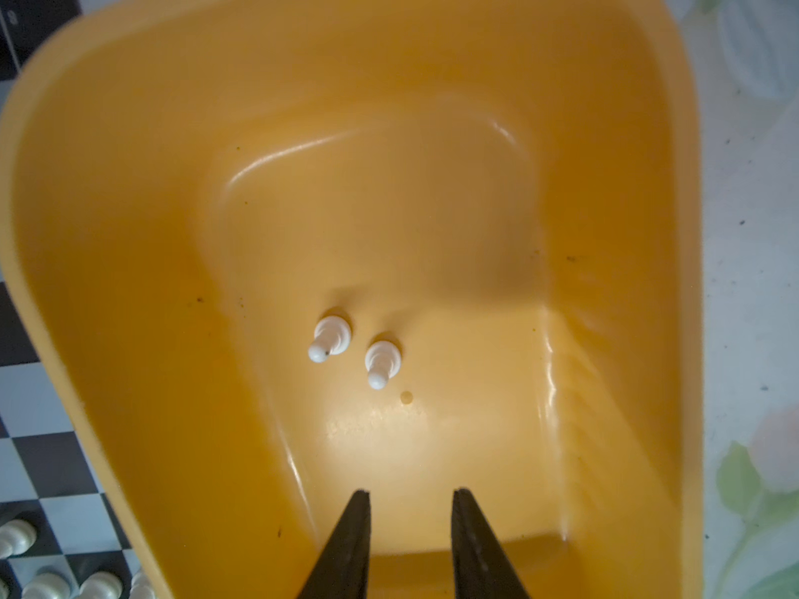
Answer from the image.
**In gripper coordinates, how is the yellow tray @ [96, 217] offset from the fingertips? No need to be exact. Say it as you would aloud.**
Nine centimetres left / seven centimetres up / four centimetres forward.

